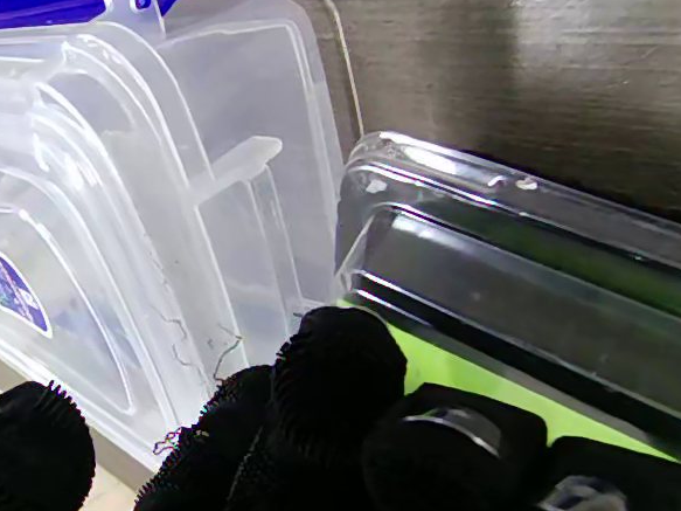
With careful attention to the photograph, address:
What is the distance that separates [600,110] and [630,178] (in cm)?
1.6

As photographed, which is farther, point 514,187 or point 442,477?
point 514,187

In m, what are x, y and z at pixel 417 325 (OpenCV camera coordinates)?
(0.014, 0.014, 0.129)

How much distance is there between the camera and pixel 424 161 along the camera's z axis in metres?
0.132

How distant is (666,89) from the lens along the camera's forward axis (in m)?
0.137

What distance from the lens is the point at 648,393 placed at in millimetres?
113

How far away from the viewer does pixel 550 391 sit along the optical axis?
12.0 centimetres

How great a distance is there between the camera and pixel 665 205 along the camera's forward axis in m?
0.148

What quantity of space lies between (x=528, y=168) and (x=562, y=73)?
0.023m

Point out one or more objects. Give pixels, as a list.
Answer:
- clear lid (21, 242)

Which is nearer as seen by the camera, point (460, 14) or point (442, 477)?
point (442, 477)

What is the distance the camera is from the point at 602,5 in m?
0.136

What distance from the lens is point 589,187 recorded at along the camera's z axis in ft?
0.508

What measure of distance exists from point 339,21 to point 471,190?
67mm

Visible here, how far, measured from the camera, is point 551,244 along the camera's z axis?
0.400 feet

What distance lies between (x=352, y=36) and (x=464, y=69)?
0.099 feet

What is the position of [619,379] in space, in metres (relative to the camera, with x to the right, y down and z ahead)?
(0.044, 0.020, 0.114)

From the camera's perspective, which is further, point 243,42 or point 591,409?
point 243,42
